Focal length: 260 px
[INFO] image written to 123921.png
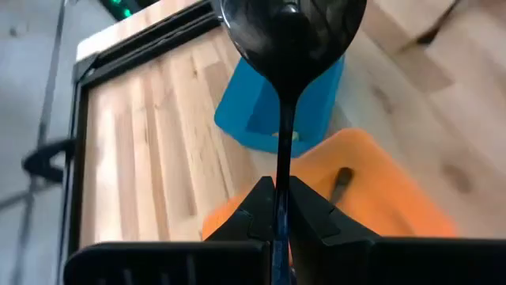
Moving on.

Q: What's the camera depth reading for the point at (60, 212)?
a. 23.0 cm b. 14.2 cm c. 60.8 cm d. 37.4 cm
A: d.
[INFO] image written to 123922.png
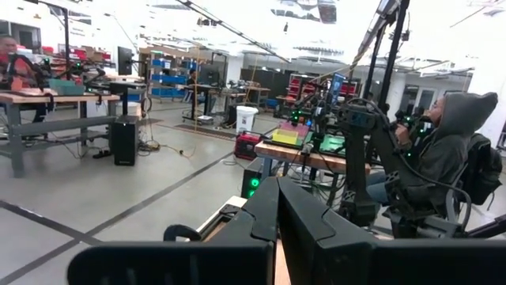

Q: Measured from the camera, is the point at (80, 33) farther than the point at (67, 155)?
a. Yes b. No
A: a.
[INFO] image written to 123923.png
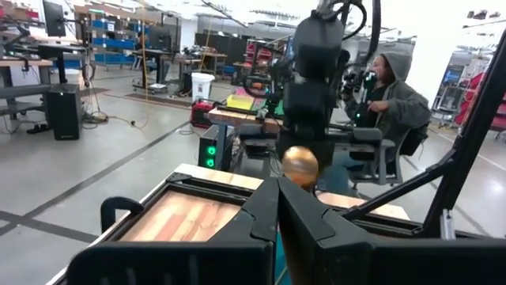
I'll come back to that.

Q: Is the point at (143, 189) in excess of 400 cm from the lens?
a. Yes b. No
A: b.
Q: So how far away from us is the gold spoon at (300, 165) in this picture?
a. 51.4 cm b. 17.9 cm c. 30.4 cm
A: c.
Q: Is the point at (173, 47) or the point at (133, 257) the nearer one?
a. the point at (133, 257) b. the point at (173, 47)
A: a.
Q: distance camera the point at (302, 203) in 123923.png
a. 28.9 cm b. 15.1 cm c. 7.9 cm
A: c.
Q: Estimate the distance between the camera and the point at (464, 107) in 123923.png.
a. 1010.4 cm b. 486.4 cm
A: b.
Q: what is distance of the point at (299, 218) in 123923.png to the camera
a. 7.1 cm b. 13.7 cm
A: a.
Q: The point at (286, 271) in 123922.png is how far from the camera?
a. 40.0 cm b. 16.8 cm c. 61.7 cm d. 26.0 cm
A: c.
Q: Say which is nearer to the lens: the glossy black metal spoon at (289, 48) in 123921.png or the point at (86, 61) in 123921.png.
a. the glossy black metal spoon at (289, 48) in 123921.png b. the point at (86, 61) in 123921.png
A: a.
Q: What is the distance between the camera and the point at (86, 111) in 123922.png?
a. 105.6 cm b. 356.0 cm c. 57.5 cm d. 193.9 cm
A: b.
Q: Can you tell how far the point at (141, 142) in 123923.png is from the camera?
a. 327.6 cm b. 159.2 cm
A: a.
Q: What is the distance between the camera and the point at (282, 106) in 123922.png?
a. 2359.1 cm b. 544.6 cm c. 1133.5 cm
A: b.
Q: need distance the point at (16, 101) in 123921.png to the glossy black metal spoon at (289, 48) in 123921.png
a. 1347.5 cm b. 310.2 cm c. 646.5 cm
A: b.
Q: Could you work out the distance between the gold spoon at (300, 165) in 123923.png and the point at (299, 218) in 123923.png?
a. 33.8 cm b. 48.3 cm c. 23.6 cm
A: c.
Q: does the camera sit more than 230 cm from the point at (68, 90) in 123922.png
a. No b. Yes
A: b.
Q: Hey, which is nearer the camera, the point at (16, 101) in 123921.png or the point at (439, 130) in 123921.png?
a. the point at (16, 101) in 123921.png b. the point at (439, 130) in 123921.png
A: b.
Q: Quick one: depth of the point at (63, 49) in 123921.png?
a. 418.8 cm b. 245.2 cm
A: b.
